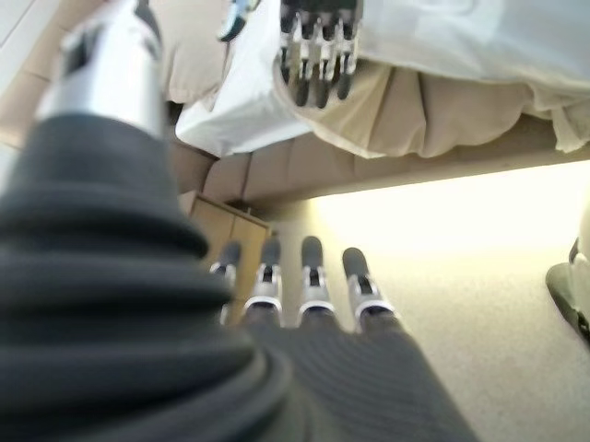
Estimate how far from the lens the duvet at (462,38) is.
~0.324 m
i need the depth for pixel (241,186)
~0.850 m
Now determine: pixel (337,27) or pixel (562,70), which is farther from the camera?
pixel (562,70)
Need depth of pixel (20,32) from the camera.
~0.772 m
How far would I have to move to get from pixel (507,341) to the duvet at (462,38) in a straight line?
~0.515 m
